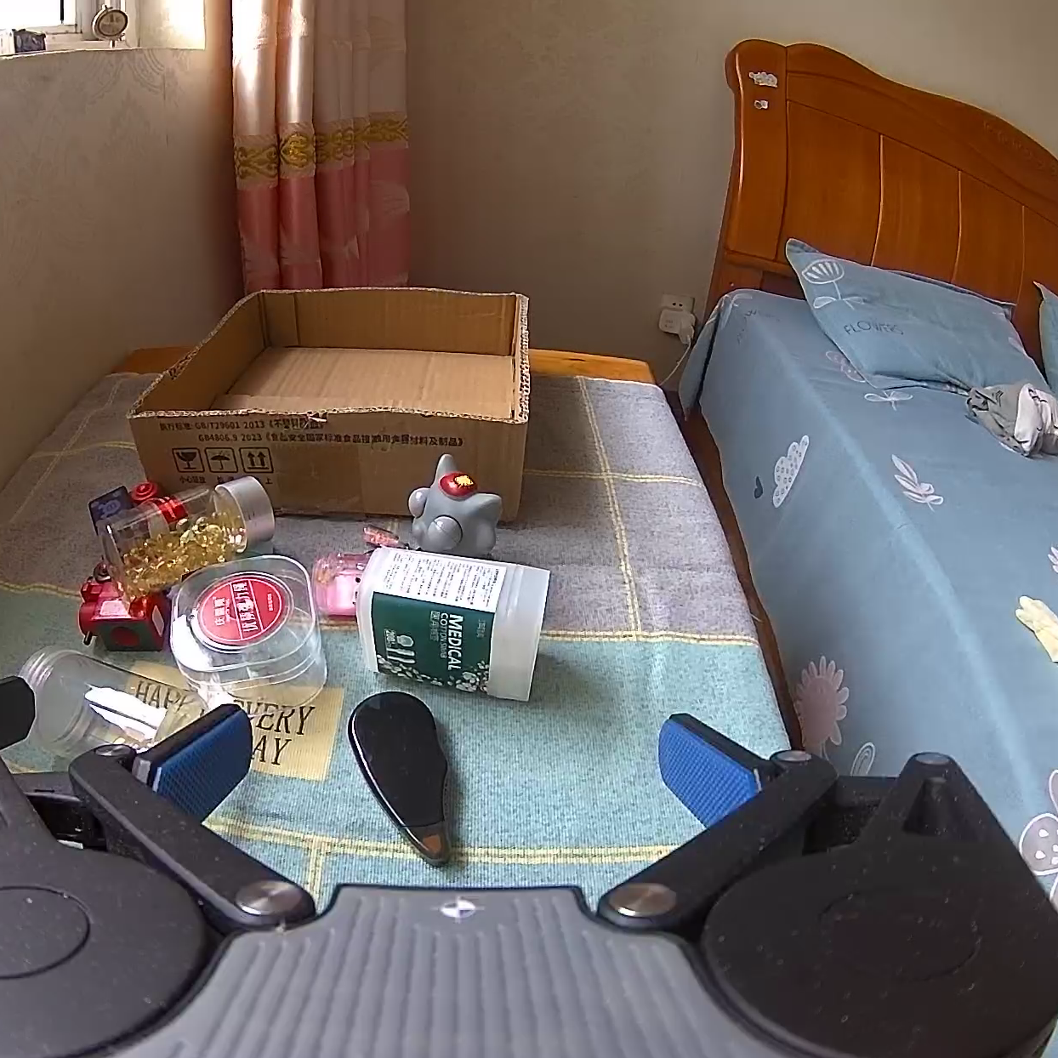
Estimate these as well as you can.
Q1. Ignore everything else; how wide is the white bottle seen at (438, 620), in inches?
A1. Around 3.2 inches across.

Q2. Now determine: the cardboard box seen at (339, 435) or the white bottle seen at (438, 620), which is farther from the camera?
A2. I think the cardboard box.

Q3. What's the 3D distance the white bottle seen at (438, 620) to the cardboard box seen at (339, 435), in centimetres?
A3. Approximately 14.5 centimetres.

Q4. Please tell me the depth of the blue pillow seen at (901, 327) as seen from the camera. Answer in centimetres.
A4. Close to 94.2 centimetres.

